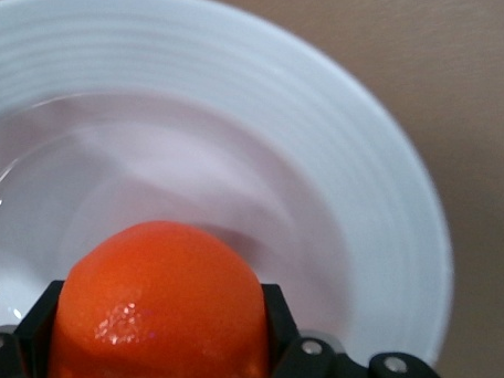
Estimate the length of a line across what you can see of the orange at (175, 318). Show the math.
True span: about 6.1 cm
Edges: (55, 318), (265, 318)
Apparent span = 265 - 55 = 210 px
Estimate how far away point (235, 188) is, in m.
0.161
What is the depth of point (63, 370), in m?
0.114
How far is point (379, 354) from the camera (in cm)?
10.9
